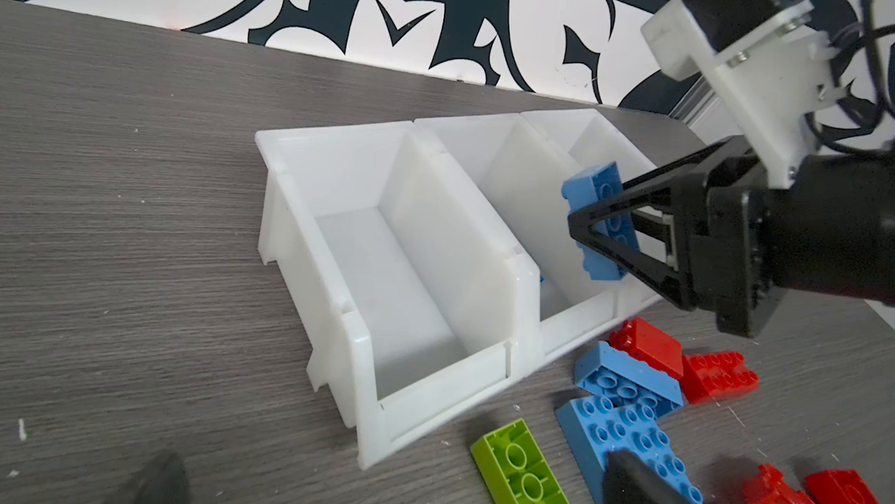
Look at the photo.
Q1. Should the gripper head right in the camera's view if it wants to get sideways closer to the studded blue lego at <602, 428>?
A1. yes

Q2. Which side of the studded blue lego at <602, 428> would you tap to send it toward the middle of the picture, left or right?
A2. right

